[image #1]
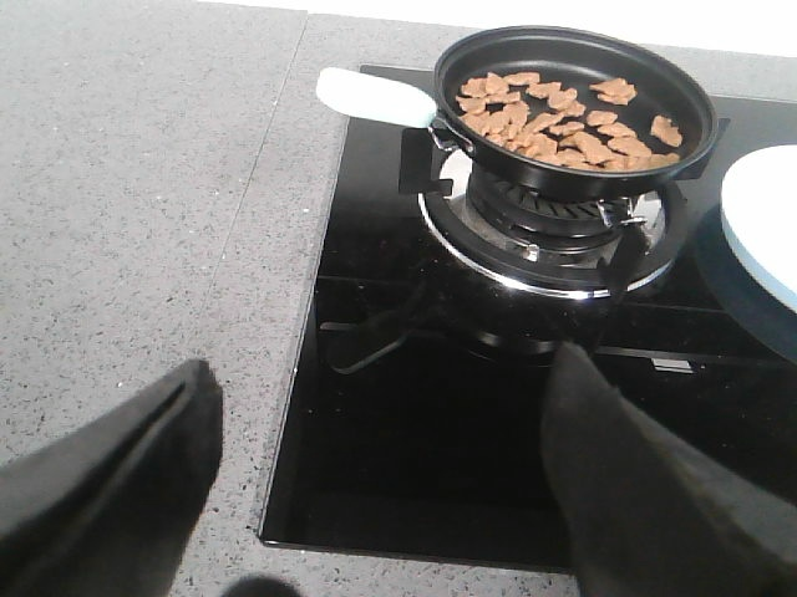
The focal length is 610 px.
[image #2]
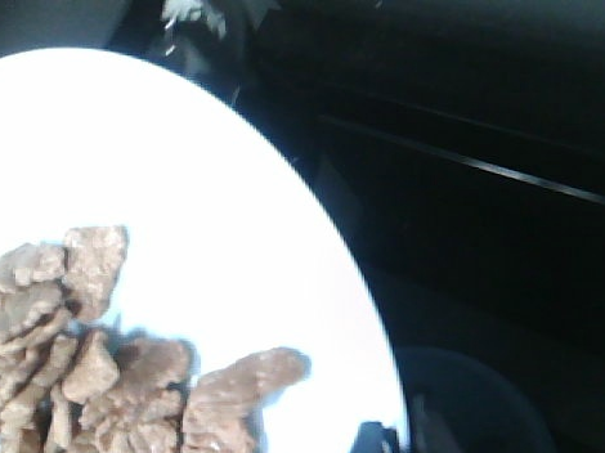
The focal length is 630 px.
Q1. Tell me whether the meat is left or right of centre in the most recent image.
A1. left

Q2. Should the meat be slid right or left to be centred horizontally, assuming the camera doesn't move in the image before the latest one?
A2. left

